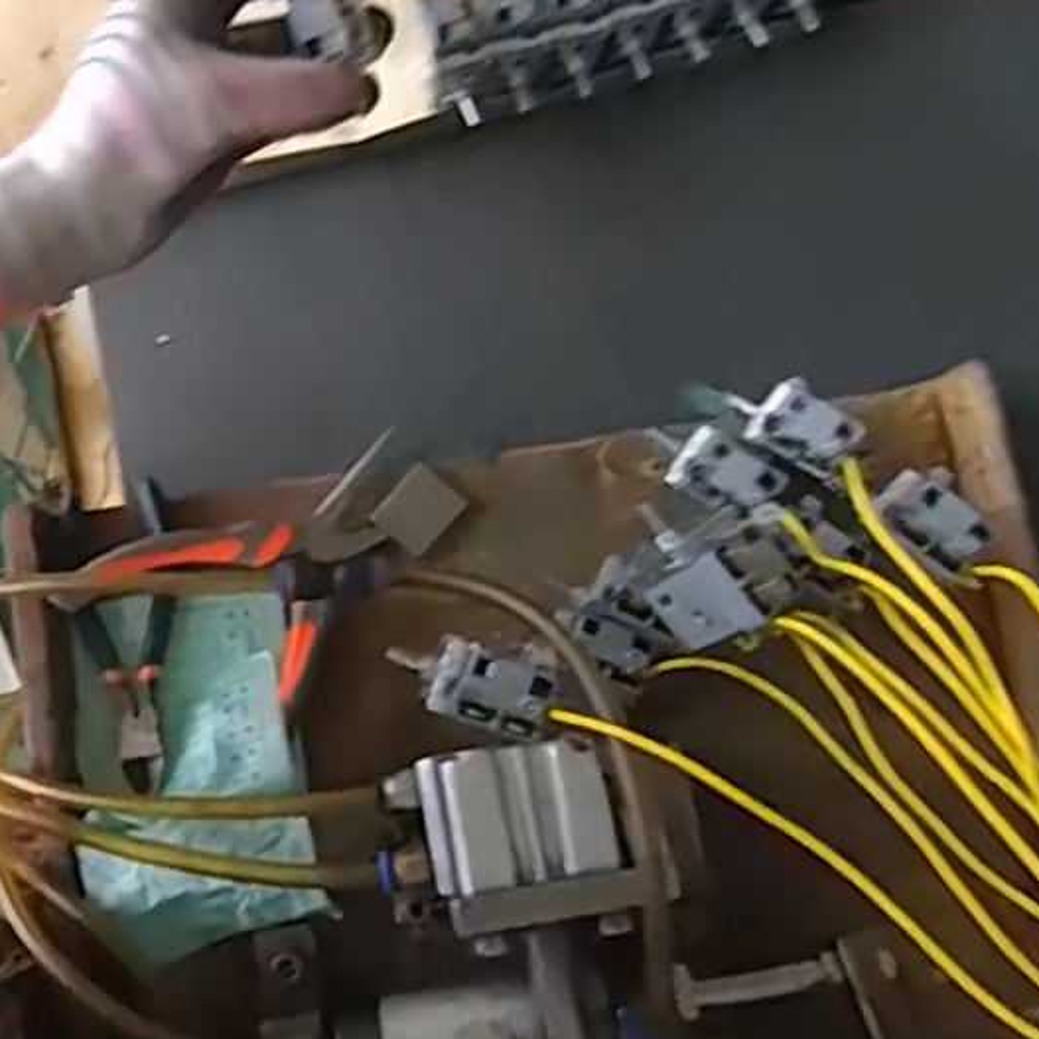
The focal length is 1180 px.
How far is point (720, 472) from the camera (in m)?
0.429
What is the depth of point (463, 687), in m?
0.374
